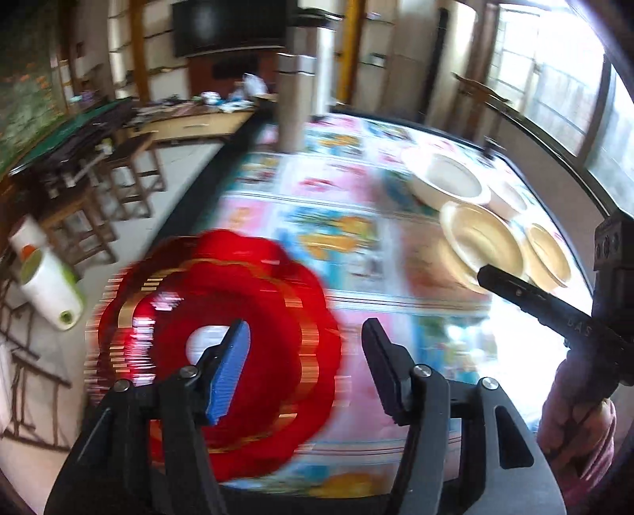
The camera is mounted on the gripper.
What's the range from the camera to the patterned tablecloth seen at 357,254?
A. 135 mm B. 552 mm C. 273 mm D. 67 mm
C
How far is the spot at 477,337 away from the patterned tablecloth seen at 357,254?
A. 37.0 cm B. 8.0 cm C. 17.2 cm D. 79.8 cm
C
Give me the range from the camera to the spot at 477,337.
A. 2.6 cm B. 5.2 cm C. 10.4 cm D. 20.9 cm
D
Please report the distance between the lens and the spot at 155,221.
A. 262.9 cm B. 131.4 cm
B
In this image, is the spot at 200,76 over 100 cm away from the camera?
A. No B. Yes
B
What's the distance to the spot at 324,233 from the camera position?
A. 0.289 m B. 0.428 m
A
